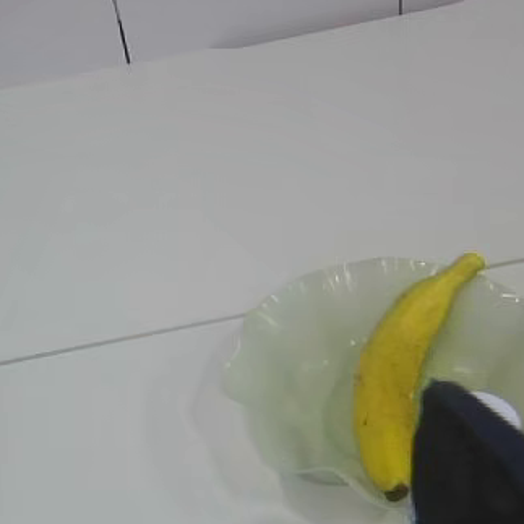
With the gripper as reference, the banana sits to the right.
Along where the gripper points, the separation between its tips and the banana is 37.7 centimeters.
